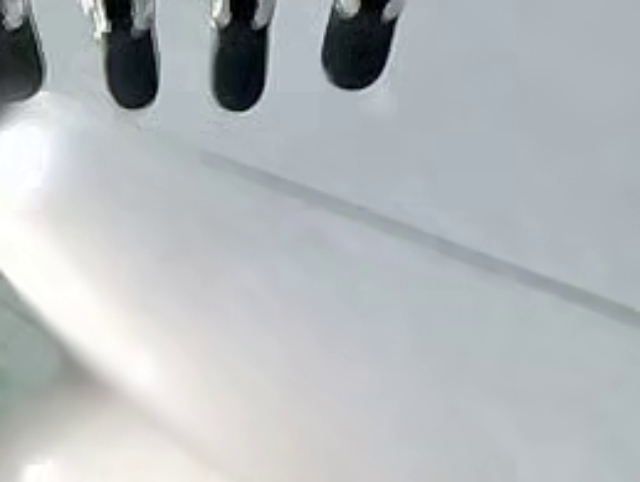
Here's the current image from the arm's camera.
Q: What is the depth value of point (423,379) in centimeters?
A: 65.3 centimetres
Q: Is it point (349,226) or point (636,127) that's farther from the camera?
A: Point (349,226)
Q: Now find how far point (636,127) is from point (396,152). Measure in centimeters.
A: 15.1 centimetres
Q: Estimate the real-world distance between point (539,147) and point (611,50). Measure in centimeters.
A: 7.5 centimetres
